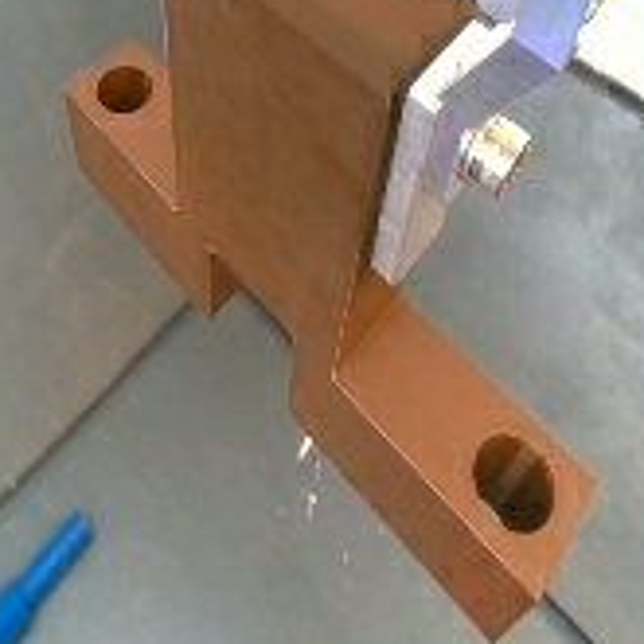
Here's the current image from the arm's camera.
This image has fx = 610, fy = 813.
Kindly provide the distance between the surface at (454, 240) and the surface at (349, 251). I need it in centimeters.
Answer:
25 cm
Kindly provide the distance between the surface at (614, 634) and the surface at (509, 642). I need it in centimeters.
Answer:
6 cm
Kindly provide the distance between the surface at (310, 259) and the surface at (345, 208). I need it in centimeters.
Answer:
2 cm
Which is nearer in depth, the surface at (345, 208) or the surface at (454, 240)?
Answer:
The surface at (345, 208)
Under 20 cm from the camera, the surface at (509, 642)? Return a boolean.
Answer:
False
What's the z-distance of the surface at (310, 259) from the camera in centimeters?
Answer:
16 cm
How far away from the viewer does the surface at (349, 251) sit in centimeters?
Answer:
14 cm
